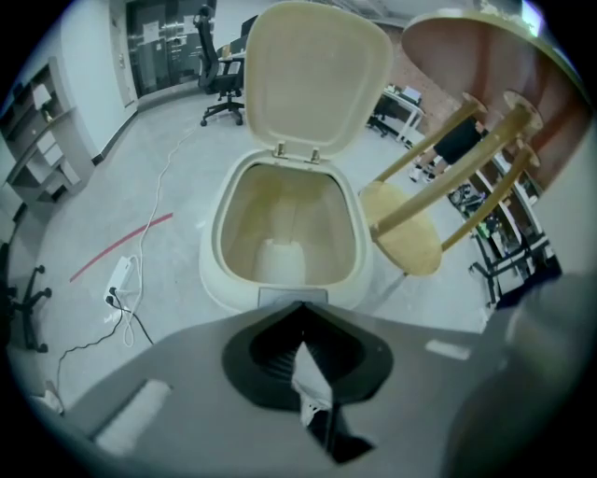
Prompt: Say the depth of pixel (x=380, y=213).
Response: Around 39.3 centimeters.

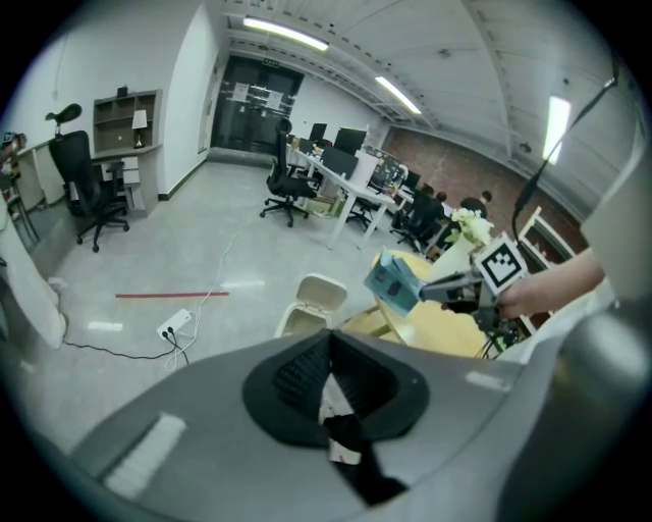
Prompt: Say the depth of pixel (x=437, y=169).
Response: Around 309.9 centimeters.

